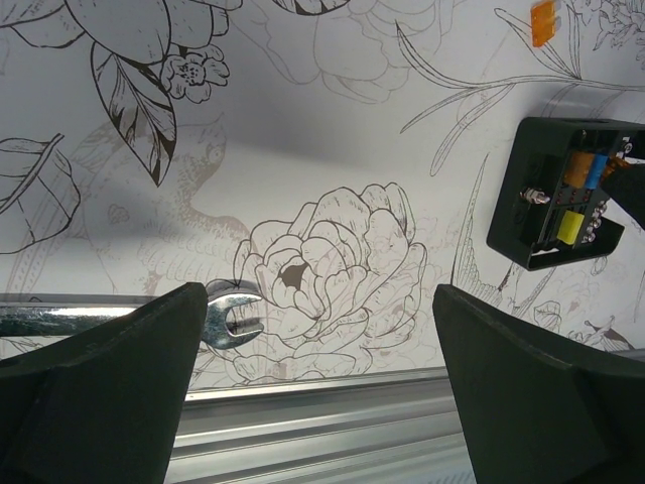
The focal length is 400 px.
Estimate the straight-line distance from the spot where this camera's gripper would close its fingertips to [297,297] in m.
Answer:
0.065

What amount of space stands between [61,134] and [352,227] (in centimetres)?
13.2

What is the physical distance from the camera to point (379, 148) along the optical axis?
0.637 ft

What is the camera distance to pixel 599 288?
1.153 ft

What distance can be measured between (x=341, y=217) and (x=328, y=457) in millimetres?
189

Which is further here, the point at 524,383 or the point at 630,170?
the point at 630,170

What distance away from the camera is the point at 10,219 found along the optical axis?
142 mm

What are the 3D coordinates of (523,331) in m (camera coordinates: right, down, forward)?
(0.049, 0.021, 0.095)

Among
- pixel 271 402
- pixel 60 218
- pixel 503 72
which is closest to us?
pixel 60 218

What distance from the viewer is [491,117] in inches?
8.47

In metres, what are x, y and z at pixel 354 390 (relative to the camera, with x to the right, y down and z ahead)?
(0.022, 0.102, 0.272)

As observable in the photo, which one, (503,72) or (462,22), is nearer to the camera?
(462,22)

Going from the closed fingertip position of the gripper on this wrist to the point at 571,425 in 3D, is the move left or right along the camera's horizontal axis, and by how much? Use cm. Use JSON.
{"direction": "right", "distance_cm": 4.9}

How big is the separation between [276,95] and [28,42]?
0.275 ft

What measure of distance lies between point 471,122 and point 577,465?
0.179m

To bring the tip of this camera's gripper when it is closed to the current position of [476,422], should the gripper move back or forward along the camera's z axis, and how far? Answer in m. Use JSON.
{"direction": "back", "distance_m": 0.040}

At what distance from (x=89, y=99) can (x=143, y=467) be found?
11.9cm

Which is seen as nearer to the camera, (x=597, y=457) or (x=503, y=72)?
(x=597, y=457)

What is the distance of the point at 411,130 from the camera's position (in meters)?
0.197

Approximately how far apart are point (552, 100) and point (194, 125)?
0.665 feet

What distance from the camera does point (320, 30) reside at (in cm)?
15.9

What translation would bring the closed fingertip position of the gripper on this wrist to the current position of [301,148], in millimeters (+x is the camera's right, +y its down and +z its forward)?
(-3, -60, 28)

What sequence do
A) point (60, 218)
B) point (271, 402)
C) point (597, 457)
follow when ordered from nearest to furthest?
point (597, 457) → point (60, 218) → point (271, 402)

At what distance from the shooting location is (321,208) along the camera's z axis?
7.68 inches

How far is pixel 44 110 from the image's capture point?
13.3 cm

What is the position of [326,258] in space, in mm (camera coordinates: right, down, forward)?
(2, 8, 209)

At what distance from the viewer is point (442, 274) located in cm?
25.4
